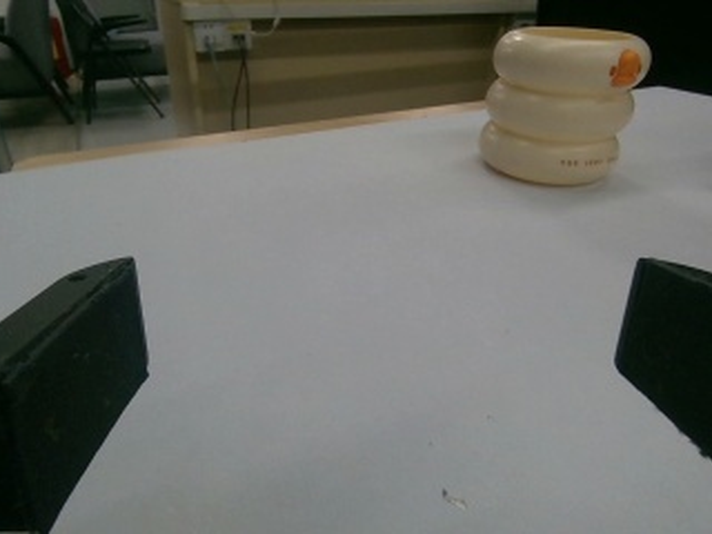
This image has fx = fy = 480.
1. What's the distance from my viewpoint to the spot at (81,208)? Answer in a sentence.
The depth at the spot at (81,208) is 30cm.
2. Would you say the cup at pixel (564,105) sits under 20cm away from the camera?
No.
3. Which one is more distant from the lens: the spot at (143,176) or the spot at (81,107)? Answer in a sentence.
From the camera's viewpoint, the farther of the spot at (143,176) and the spot at (81,107) is the spot at (81,107).
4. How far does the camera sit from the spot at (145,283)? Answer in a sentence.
The camera sees the spot at (145,283) at a depth of 23cm.
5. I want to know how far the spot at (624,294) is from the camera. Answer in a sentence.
The photo places the spot at (624,294) at a depth of 24cm.
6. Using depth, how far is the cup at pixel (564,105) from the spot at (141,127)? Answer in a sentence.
Going straight from the cup at pixel (564,105) to the spot at (141,127) covers 289cm.
